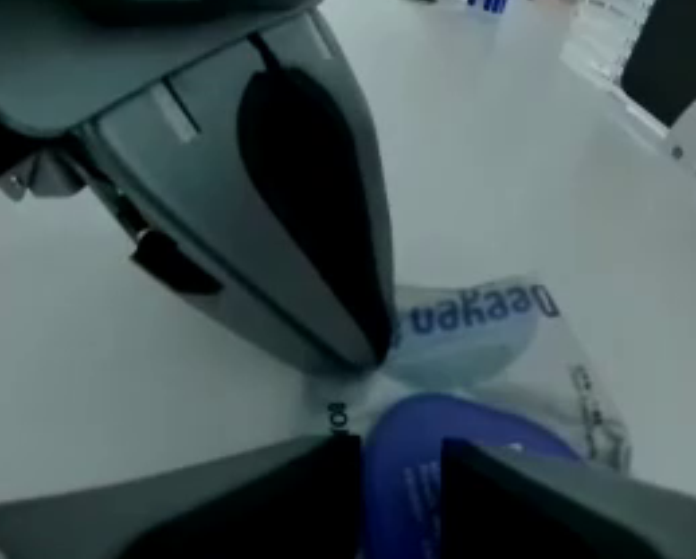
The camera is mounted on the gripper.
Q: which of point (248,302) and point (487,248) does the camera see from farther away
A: point (487,248)
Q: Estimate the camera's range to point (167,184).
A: 97 mm
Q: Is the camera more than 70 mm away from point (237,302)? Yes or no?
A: yes
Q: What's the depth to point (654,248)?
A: 208 mm
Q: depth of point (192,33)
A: 95 mm
